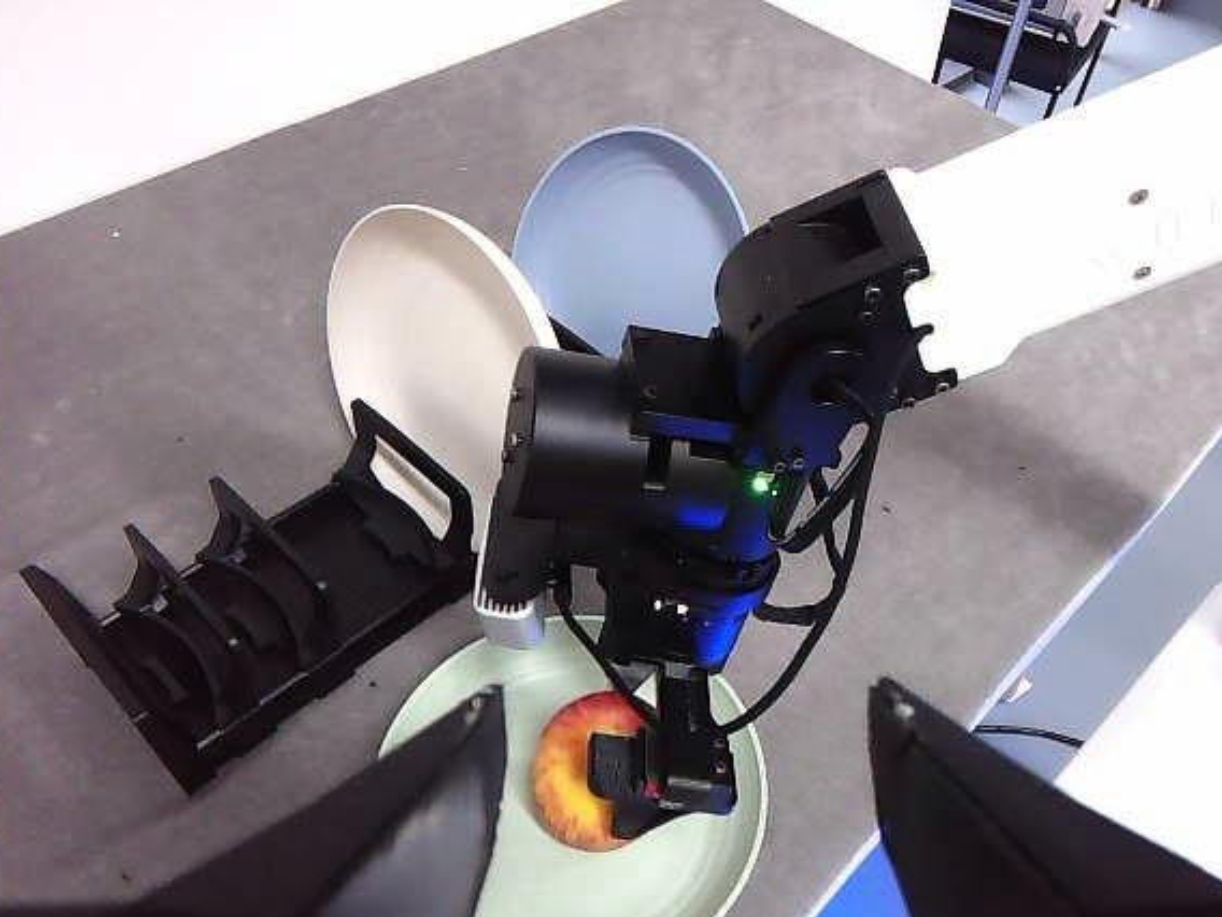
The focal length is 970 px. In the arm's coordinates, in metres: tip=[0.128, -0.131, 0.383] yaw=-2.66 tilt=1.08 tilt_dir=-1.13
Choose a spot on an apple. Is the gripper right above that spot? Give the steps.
Apple: pixel (571, 778)
Spot straight below the gripper: below the picture
Error right in the picture ≈ -0.035 m
Error up in the picture ≈ 0.146 m
Picture right, in the arm's axes = (cos(yaw), sin(yaw)) = (cos(-2.66), sin(-2.66)) = (-0.886, -0.463)
Picture up, in the arm's axes = (-sin(yaw), cos(yaw)) = (0.463, -0.886)
Move = error right * picture right + error up * picture up = -0.035 * (-0.886, -0.463) + 0.146 * (0.463, -0.886) = (0.099, -0.113) m
Target = tip + move = (0.128, -0.131) + (0.099, -0.113) = (0.227, -0.244) m
Length of the move = sqrt(0.099^2 + (-0.113)^2) = 0.150 m
Lined up (within 0.02 m)? 0.150 >= 0.02, so no
